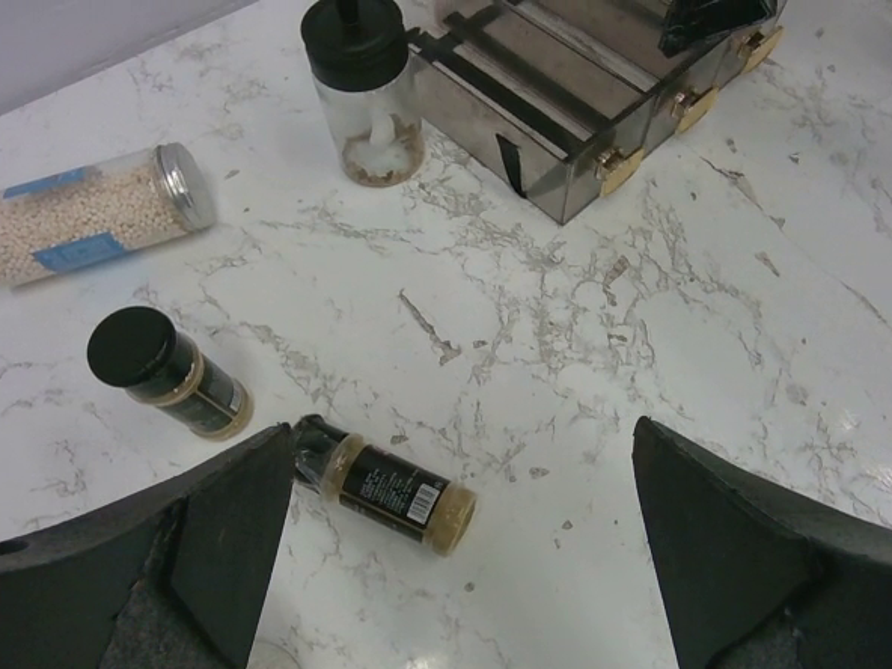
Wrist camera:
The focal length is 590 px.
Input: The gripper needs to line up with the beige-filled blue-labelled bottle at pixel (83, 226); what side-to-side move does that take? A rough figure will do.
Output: left by 25 cm
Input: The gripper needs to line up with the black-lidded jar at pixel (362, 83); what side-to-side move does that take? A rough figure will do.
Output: left by 6 cm
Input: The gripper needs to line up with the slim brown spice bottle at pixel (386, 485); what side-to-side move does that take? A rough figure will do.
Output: left by 4 cm
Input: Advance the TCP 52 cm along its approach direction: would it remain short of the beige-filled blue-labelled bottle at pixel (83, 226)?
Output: nope
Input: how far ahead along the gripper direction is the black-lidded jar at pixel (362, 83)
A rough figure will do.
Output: 27 cm
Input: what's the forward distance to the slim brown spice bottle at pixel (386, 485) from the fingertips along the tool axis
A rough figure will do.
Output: 7 cm
